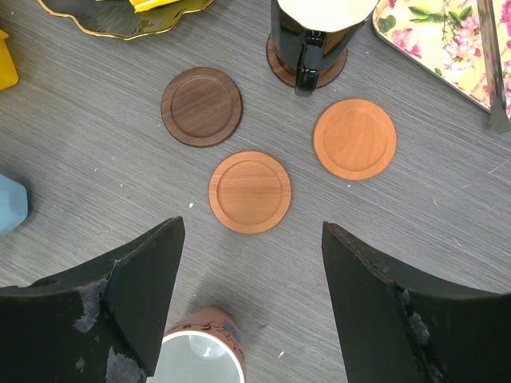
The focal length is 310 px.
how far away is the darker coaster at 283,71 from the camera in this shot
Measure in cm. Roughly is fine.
34 cm
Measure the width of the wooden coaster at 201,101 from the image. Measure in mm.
88 mm
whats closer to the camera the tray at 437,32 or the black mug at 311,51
the black mug
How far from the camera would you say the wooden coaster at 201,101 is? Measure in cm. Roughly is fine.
34 cm
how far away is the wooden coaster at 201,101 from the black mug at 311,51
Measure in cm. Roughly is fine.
14 cm
